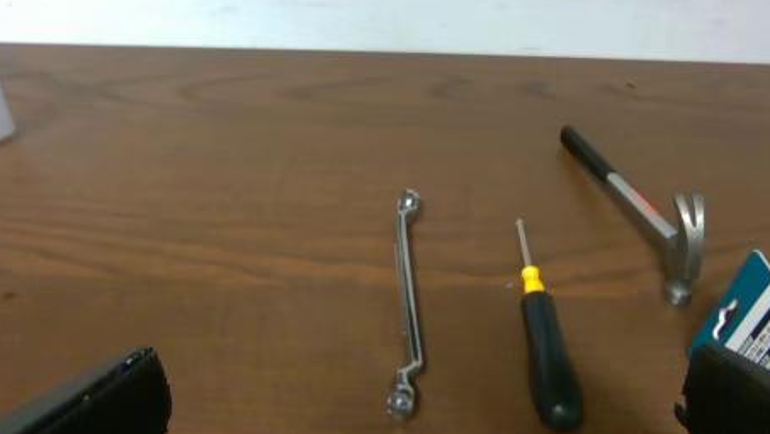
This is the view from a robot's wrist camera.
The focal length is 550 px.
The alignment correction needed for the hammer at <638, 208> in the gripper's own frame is 146 mm to the right and 92 mm down.
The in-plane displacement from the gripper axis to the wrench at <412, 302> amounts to 3 mm to the left and 117 mm down.
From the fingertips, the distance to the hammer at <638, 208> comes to 308 mm.
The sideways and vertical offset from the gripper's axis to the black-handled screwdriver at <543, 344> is 63 mm to the right and 112 mm down.
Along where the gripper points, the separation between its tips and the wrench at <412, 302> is 186 mm.
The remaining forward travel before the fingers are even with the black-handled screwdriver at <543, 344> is 145 mm.
